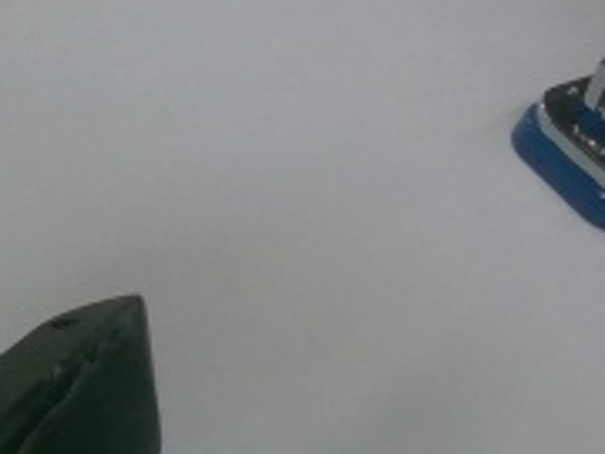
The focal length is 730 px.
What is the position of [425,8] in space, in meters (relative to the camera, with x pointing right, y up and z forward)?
(0.050, 0.087, 0.293)

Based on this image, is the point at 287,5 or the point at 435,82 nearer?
the point at 435,82

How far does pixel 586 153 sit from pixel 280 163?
0.306 feet

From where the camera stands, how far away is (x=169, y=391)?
0.168m

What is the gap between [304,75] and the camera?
255 mm

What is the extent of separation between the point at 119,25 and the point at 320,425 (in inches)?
6.51

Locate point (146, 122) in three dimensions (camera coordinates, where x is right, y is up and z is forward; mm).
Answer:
(-46, 31, 231)

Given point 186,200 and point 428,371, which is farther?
point 186,200

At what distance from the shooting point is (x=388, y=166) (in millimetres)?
227

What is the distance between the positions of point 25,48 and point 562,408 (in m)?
0.199

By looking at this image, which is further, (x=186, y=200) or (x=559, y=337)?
(x=186, y=200)

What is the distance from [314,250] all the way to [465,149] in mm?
69

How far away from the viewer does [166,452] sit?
15.7 centimetres

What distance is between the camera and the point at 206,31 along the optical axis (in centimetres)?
26.7

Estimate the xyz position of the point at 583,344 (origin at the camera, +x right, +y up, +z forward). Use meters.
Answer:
(0.075, -0.031, 0.184)

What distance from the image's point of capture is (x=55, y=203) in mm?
205

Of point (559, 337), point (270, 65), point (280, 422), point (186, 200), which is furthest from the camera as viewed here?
point (270, 65)

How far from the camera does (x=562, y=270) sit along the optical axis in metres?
0.202

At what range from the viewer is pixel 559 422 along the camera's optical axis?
0.549 ft

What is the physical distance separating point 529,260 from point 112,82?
141mm

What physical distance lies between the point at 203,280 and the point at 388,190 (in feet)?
0.209

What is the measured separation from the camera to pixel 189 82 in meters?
0.247

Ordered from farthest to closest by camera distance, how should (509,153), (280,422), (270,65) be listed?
(270,65) → (509,153) → (280,422)
